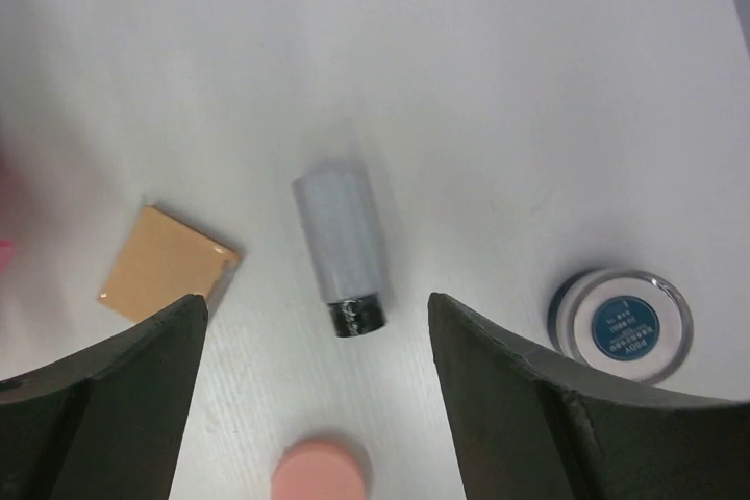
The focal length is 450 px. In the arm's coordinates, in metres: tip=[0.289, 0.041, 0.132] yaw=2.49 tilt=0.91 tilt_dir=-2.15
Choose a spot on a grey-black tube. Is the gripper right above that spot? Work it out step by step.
Grey-black tube: at (344, 245)
Spot straight below the gripper: (331, 286)
Gap right in the picture ≈ 0.006 m
Gap up in the picture ≈ 0.022 m
Picture right, in the arm's axes = (cos(yaw), sin(yaw)) = (cos(2.49), sin(2.49)) = (-0.795, 0.606)
Picture up, in the arm's axes = (-sin(yaw), cos(yaw)) = (-0.606, -0.795)
Move = gap right × picture right + gap up × picture up = 0.006 × (-0.795, 0.606) + 0.022 × (-0.606, -0.795) = (-0.018, -0.014) m
Target = tip + move = (0.289, 0.041) + (-0.018, -0.014) = (0.271, 0.027) m
Distance to move = √((-0.018)² + (-0.014)²) = 0.023 m
Lined up (within 0.02 m)? 0.023 ≥ 0.02, so no
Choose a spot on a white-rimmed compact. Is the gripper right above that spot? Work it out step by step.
White-rimmed compact: at (624, 323)
Spot straight below the gripper: (331, 286)
Gap right in the picture ≈ 0.153 m
Gap up in the picture ≈ -0.019 m
Picture right, in the arm's axes = (cos(yaw), sin(yaw)) = (cos(2.49), sin(2.49)) = (-0.795, 0.606)
Picture up, in the arm's axes = (-sin(yaw), cos(yaw)) = (-0.606, -0.795)
Move = gap right × picture right + gap up × picture up = 0.153 × (-0.795, 0.606) + (-0.019) × (-0.606, -0.795) = (-0.110, 0.108) m
Target = tip + move = (0.289, 0.041) + (-0.110, 0.108) = (0.179, 0.149) m
Distance to move = √((-0.110)² + 0.108²) = 0.154 m
Lined up (within 0.02 m)? 0.154 ≥ 0.02, so no
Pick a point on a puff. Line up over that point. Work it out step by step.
Puff: at (321, 471)
Spot straight below the gripper: (331, 286)
Gap right in the picture ≈ -0.008 m
Gap up in the picture ≈ -0.108 m
Picture right, in the arm's axes = (cos(yaw), sin(yaw)) = (cos(2.49), sin(2.49)) = (-0.795, 0.606)
Picture up, in the arm's axes = (-sin(yaw), cos(yaw)) = (-0.606, -0.795)
Move = gap right × picture right + gap up × picture up = -0.008 × (-0.795, 0.606) + (-0.108) × (-0.606, -0.795) = (0.072, 0.081) m
Target = tip + move = (0.289, 0.041) + (0.072, 0.081) = (0.361, 0.122) m
Distance to move = √(0.072² + 0.081²) = 0.108 m
Already lined up (within 0.02 m)? 0.108 ≥ 0.02, so no
